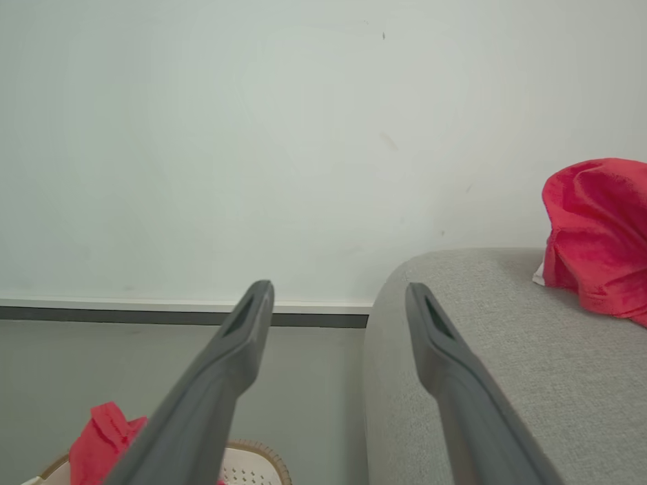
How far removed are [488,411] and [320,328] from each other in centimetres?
77.2

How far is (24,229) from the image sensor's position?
0.734m

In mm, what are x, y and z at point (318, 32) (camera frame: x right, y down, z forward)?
(-7, -329, 549)

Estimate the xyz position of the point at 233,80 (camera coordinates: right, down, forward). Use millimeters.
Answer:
(-148, -269, 588)

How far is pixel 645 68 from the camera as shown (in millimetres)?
527

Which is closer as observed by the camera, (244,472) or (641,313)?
(641,313)

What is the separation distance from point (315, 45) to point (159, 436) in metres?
0.608

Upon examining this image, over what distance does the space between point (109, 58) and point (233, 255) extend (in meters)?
0.399

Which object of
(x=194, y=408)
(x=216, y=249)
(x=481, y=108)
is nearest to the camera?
(x=194, y=408)

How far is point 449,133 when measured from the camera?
0.602 m

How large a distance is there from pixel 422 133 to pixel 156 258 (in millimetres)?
602

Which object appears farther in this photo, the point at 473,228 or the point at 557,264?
the point at 473,228

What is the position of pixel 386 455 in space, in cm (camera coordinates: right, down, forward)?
(5.7, 19.5, 28.7)

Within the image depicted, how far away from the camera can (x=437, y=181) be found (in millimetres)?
641

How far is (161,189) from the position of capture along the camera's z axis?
679 mm

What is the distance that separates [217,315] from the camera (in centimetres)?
81.1

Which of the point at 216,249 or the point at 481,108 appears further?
the point at 216,249

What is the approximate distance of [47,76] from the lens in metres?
0.600

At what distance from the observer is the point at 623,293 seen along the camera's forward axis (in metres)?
0.271

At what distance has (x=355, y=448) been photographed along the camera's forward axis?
0.540 metres

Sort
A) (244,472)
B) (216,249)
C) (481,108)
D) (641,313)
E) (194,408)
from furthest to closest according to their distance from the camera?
(216,249), (481,108), (244,472), (641,313), (194,408)

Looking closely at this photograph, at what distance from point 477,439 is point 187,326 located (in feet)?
2.825
